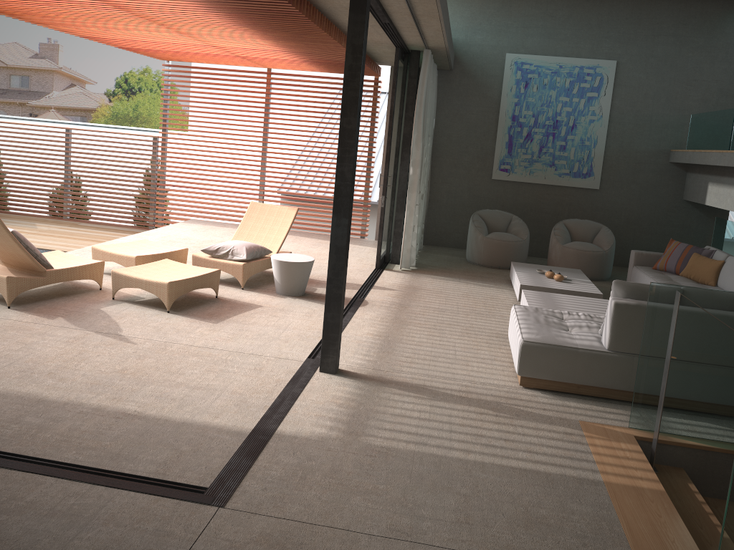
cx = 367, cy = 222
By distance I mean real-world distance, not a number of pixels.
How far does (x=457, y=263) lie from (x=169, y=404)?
6.10m

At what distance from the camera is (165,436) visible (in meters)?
3.53

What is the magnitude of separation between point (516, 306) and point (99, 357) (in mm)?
3365

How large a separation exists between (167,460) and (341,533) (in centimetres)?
106

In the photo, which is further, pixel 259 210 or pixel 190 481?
pixel 259 210

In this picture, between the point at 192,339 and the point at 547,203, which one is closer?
the point at 192,339

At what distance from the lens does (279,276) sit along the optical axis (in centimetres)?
671

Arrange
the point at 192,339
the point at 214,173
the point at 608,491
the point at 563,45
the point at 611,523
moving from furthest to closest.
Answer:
the point at 214,173
the point at 563,45
the point at 192,339
the point at 608,491
the point at 611,523

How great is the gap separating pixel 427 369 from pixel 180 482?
7.40 ft

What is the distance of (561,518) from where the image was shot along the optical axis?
305cm

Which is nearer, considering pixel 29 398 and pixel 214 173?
pixel 29 398

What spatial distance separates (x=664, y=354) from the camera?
13.3ft

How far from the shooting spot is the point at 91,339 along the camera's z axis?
4.93 meters

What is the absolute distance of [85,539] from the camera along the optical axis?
2.59 m

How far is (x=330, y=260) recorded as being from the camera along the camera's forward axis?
4523mm

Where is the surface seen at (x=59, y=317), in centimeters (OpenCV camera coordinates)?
(-262, 82, 539)

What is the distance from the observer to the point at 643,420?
4127mm

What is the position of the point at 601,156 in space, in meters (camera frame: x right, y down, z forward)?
(3.79, -1.06, 10.22)

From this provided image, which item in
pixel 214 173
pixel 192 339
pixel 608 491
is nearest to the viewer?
pixel 608 491

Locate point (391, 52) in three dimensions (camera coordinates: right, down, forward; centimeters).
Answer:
(35, -240, 898)

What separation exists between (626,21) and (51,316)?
9076 mm

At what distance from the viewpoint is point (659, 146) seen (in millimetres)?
10097

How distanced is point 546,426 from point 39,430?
3.01 metres
